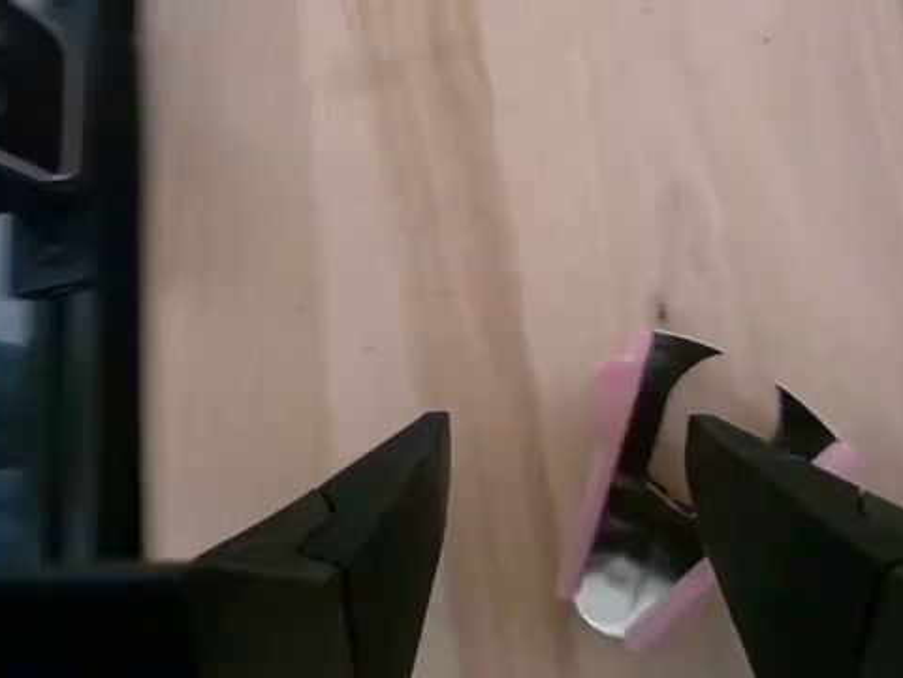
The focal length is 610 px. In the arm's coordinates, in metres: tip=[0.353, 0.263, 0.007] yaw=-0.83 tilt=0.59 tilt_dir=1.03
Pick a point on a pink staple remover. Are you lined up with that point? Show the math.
Pink staple remover: at (642, 490)
Where the gripper would land: (585, 444)
Error right in the picture ≈ 0.012 m
Error up in the picture ≈ -0.009 m
Picture right, in the arm's axes = (cos(yaw), sin(yaw)) = (cos(-0.83), sin(-0.83)) = (0.675, -0.738)
Picture up, in the arm's axes = (-sin(yaw), cos(yaw)) = (0.738, 0.675)
Move = error right * picture right + error up * picture up = 0.012 * (0.675, -0.738) + (-0.009) * (0.738, 0.675) = (0.001, -0.015) m
New position = tip + move = (0.353, 0.263) + (0.001, -0.015) = (0.354, 0.248) m
Distance to move = sqrt(0.001^2 + (-0.015)^2) = 0.015 m
Lined up (within 0.02 m)? 0.015 < 0.02, so yes
